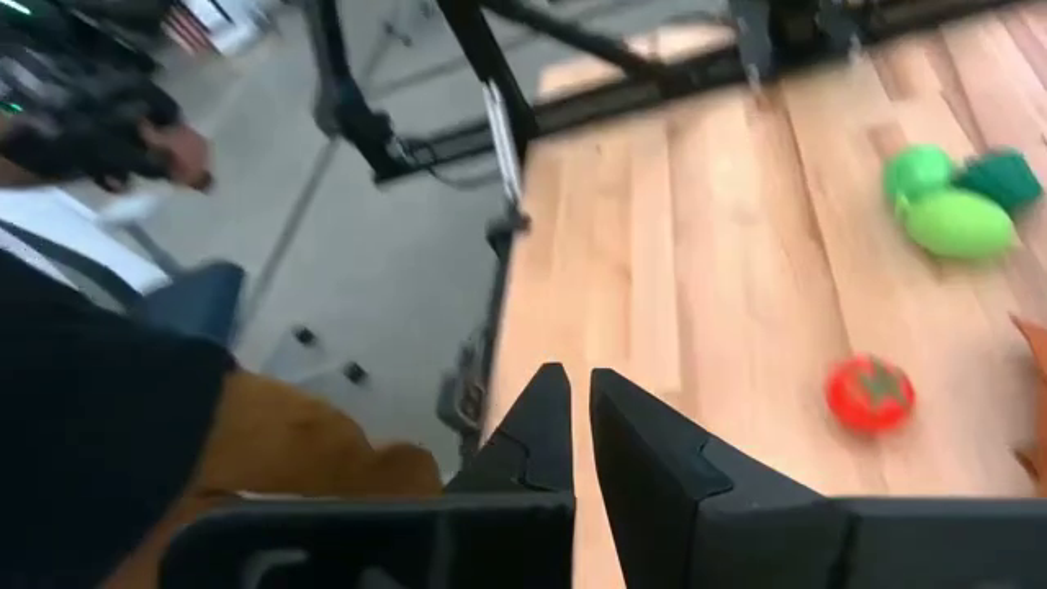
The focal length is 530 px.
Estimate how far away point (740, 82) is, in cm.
66.5
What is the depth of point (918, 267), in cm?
44.6
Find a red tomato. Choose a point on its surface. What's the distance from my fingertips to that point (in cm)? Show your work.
Where the fingertips would meet: pixel (571, 390), depth: about 10.9 cm
Red tomato: pixel (871, 395), depth: about 36.4 cm
Ahead = object depth - fingertip depth = 36.4 - 10.9 = 25.5 cm
Right of the fingertips: about 23.2 cm
Down from the fingertips: about 4.7 cm
Distance = sqrt(ahead^2 + right^2 + down^2) = sqrt(25.5^2 + 23.2^2 + 4.7^2) = 34.8 cm
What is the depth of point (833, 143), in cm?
55.3
